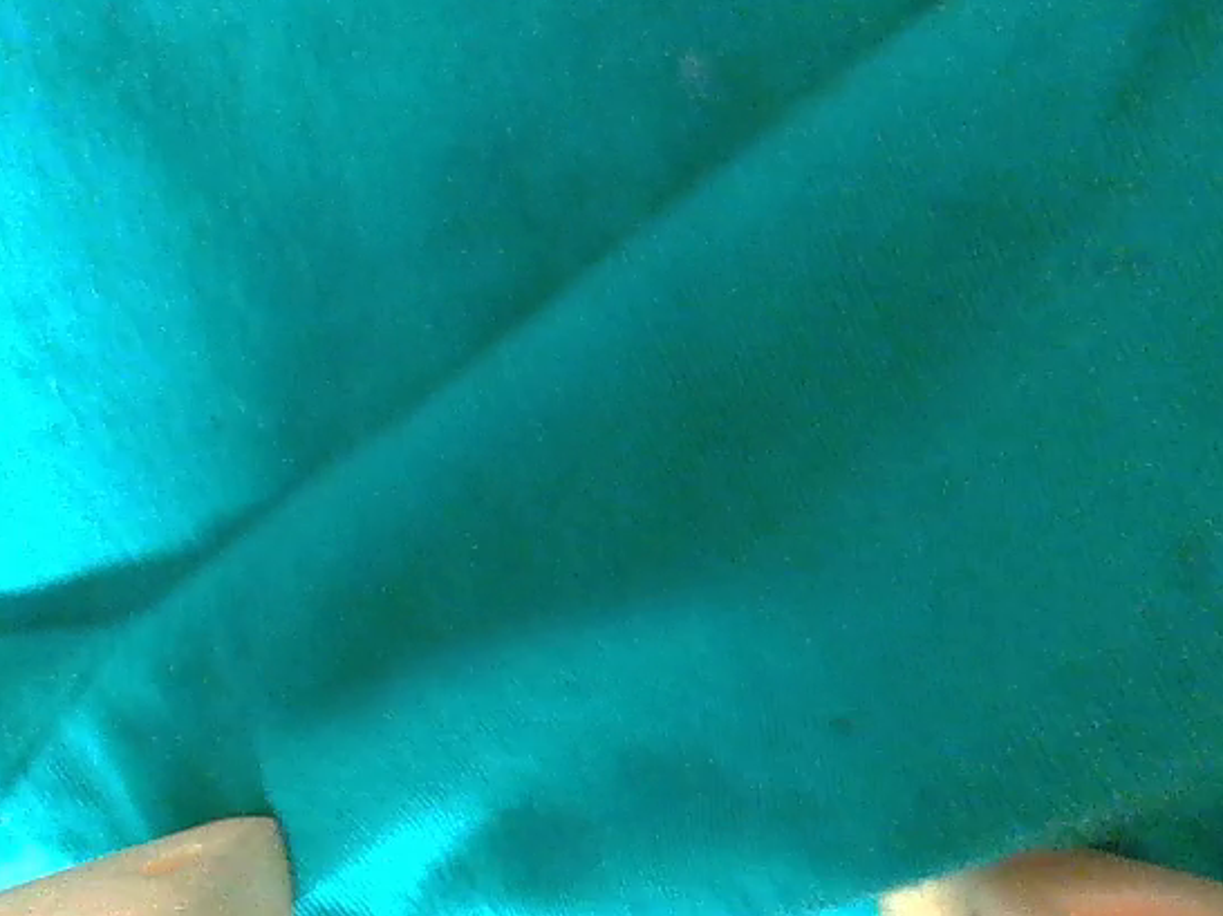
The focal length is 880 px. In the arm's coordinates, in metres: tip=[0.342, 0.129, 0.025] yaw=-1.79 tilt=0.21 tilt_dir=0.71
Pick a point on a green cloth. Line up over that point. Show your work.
Green cloth: pixel (740, 444)
Going straight down, the gripper lands at: (586, 854)
Error right in the image: about 0.015 m
Error up in the image: about 0.045 m
Image right, in the arm's axes = (cos(yaw), sin(yaw)) = (cos(-1.79), sin(-1.79)) = (-0.217, -0.976)
Image up, in the arm's axes = (-sin(yaw), cos(yaw)) = (0.976, -0.217)
Move = error right * image right + error up * image up = 0.015 * (-0.217, -0.976) + 0.045 * (0.976, -0.217) = (0.041, -0.024) m
Goal = tip + move = (0.342, 0.129) + (0.041, -0.024) = (0.383, 0.105) m
Distance to move = sqrt(0.041^2 + (-0.024)^2) = 0.048 m
Lined up to begin with (within 0.02 m)? 0.048 >= 0.02, so no
